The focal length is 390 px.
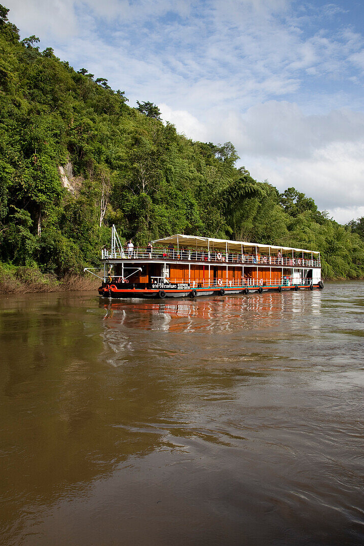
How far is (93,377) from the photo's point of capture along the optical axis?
7.94 m

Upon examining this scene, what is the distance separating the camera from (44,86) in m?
47.7

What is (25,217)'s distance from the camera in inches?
1368

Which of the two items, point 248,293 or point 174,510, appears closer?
point 174,510

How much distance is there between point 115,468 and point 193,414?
1804mm

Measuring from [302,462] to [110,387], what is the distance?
3.83 m

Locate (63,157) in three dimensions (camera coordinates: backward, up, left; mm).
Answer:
(-41766, 12383, 12698)

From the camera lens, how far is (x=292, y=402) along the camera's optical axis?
6448 millimetres

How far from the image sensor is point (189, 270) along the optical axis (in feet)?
100

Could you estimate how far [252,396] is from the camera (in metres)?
6.75

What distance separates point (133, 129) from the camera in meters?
59.5

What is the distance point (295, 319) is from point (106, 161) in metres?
41.4

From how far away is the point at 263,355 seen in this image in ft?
32.4

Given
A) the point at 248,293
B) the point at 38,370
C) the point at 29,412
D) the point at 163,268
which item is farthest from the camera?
the point at 248,293

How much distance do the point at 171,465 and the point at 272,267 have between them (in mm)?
36202

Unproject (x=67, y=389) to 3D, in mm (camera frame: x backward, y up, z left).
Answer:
(-7100, -2120, 2083)

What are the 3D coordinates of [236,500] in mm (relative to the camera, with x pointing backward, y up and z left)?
(-3748, -2175, -521)

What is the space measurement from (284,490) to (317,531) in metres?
0.57

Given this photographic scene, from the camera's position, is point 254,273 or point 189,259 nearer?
point 189,259

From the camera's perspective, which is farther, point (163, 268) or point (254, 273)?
point (254, 273)

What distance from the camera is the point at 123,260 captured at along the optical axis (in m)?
27.2

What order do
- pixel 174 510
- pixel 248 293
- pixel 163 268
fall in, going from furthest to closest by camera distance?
pixel 248 293
pixel 163 268
pixel 174 510

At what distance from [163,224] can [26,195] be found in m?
17.7
